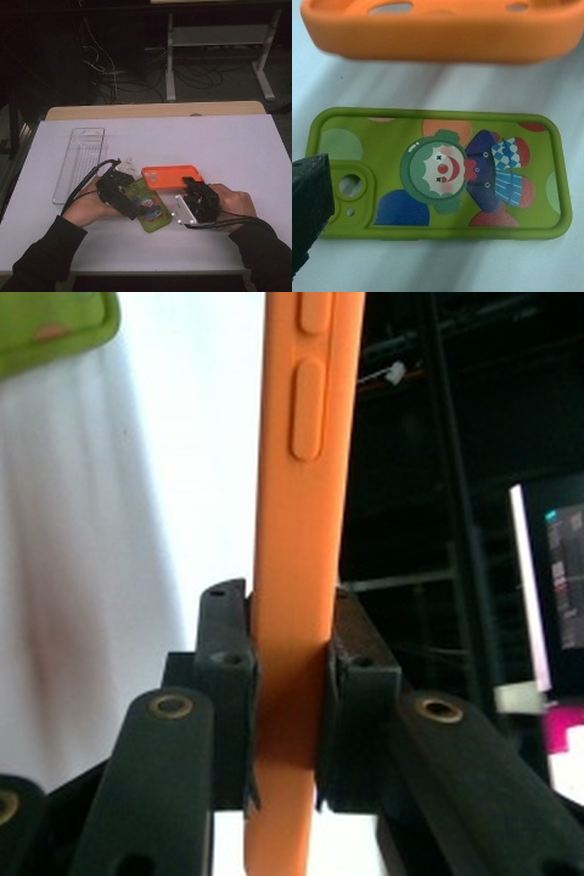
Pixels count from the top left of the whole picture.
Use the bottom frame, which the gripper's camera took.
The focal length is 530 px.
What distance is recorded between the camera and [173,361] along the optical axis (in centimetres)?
23.2

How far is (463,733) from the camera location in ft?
0.226

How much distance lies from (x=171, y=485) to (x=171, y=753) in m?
0.170

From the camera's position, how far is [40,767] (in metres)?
0.130

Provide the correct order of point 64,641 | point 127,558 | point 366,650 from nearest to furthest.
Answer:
point 366,650 → point 64,641 → point 127,558

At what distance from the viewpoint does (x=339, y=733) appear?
78mm

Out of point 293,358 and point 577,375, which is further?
point 577,375

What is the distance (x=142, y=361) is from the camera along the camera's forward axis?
20.6 cm

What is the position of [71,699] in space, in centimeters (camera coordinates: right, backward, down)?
(-6.3, -14.5, 3.3)

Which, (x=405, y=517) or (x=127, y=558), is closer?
(x=127, y=558)

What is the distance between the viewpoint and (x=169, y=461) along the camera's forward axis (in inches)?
8.48

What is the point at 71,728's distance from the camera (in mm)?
143

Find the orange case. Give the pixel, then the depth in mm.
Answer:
[302,512], 76 mm

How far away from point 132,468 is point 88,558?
0.047 metres

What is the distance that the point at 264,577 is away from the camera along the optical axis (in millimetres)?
79

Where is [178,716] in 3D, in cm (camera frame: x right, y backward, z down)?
(-1.5, -6.7, 1.7)

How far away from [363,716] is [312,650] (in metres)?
0.013

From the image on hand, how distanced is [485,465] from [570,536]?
21.8 centimetres
